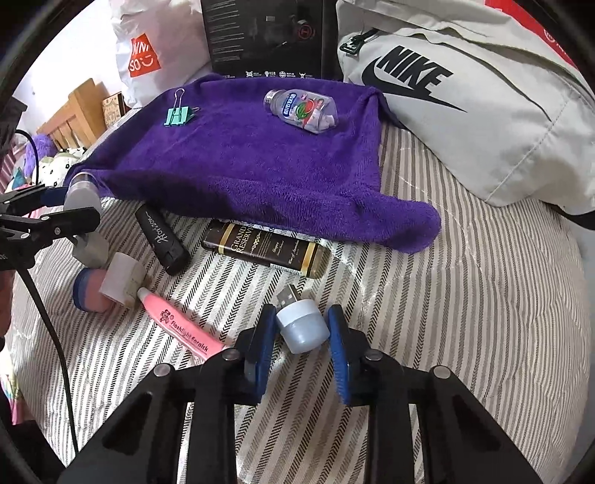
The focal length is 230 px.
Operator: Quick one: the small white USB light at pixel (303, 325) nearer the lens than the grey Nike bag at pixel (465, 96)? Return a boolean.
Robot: true
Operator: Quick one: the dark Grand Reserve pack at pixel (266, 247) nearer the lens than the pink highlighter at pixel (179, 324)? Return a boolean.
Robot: false
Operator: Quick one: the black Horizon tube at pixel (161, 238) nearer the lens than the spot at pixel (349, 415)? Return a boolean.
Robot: false
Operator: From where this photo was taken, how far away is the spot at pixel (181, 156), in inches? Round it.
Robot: I'd say 8 inches.
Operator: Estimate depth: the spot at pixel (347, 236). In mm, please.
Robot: 128 millimeters or so.
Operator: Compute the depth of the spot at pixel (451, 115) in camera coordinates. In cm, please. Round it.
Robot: Roughly 15 centimeters.
